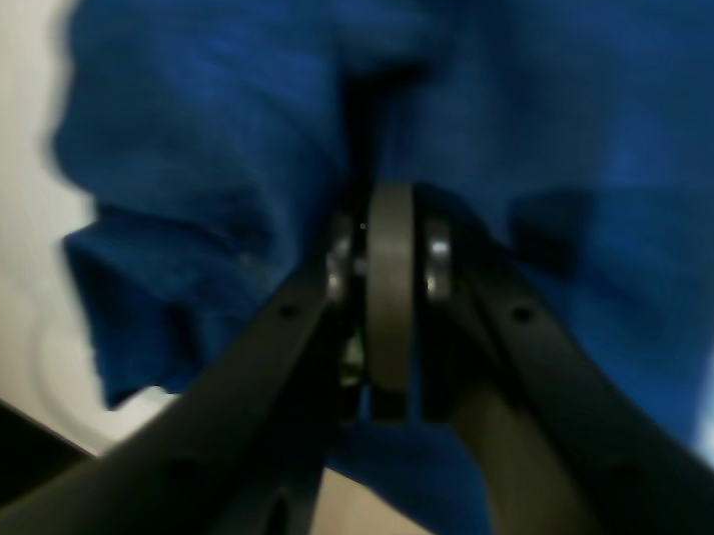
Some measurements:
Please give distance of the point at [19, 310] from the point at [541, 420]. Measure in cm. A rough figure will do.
32 centimetres.
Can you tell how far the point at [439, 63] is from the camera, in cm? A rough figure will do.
14 centimetres.
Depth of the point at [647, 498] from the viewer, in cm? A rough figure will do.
5 centimetres.
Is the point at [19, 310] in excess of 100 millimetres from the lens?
Yep.
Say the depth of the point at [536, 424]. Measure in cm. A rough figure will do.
6 centimetres.
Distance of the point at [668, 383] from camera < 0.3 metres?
Yep.
